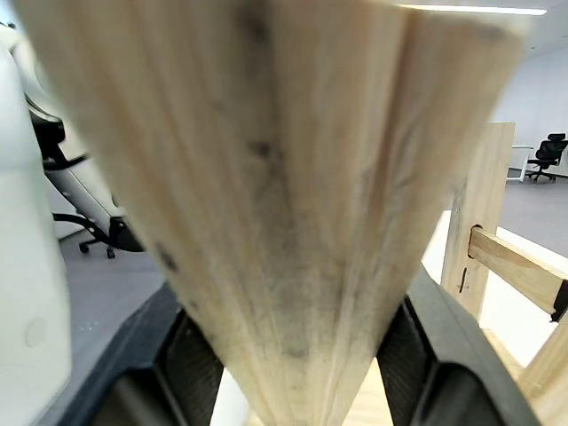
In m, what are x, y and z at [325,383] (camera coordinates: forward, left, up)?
(0.071, -0.008, -0.042)

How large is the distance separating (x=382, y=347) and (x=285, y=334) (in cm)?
3.0

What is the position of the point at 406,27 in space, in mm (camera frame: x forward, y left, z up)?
(35, -15, 26)

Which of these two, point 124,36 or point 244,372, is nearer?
point 124,36

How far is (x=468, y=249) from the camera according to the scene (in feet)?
0.838

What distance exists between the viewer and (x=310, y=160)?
44 millimetres

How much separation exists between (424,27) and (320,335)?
0.193ft

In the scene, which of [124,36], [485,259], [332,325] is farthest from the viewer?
[485,259]

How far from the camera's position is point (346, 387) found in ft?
0.246

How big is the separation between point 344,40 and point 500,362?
0.065 m

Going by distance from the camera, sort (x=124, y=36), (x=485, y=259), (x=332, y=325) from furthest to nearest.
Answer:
1. (x=485, y=259)
2. (x=332, y=325)
3. (x=124, y=36)

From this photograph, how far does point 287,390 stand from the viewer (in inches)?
2.85

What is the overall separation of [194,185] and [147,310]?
0.037 meters

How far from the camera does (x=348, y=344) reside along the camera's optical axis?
0.065 metres

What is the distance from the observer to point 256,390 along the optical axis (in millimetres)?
75

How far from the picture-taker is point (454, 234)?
0.255m

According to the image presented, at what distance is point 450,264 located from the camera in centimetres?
26.5

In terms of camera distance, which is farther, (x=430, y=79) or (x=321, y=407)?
(x=321, y=407)

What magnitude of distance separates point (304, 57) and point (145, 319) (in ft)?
0.205

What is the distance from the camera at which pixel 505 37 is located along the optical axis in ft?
0.121

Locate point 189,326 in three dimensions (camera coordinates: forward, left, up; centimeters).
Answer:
(6.2, 2.4, -2.3)

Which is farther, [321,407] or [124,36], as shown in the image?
[321,407]

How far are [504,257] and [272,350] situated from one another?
23.2 centimetres
